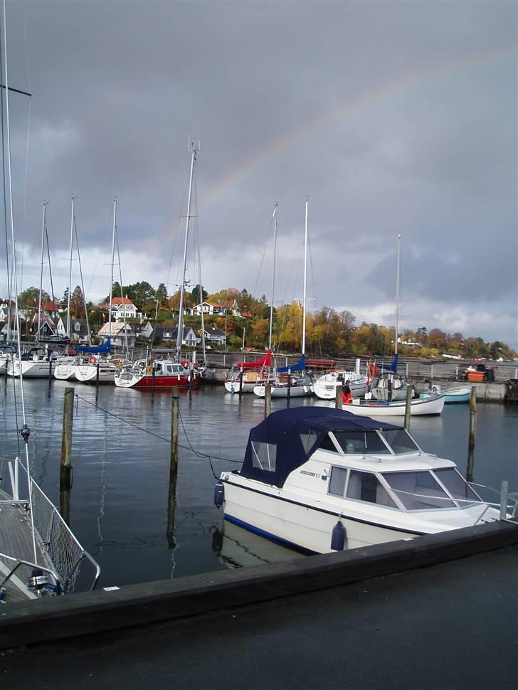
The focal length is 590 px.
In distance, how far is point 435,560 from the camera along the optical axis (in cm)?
807

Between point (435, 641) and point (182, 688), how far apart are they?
2.65 metres

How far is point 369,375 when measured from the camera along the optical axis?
6906cm

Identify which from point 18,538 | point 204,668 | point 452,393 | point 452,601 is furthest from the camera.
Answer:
point 452,393

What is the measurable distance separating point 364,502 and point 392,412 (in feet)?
118

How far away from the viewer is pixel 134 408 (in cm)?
4869

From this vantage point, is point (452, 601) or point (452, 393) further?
point (452, 393)

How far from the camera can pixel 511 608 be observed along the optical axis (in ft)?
22.5

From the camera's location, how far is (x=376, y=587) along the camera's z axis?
7.21 meters

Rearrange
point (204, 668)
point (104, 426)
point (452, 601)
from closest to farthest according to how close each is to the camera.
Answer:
point (204, 668) < point (452, 601) < point (104, 426)

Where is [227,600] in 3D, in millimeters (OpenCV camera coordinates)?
(-342, 2754, 6355)

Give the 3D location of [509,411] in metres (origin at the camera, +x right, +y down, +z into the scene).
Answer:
(25.66, 6.81, 60.22)

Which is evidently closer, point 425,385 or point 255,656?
point 255,656

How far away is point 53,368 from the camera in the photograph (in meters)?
71.9

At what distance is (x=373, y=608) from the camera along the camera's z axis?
6.64 meters

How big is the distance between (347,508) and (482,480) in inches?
611

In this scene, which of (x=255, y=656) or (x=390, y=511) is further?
(x=390, y=511)

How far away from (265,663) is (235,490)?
38.9 ft

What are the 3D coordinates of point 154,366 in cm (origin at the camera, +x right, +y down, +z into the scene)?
(-1160, 240, 6506)

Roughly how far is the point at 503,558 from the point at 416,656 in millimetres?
3411

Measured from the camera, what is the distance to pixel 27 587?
8766mm

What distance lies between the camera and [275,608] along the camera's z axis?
6.49m

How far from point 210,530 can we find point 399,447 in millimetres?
6216
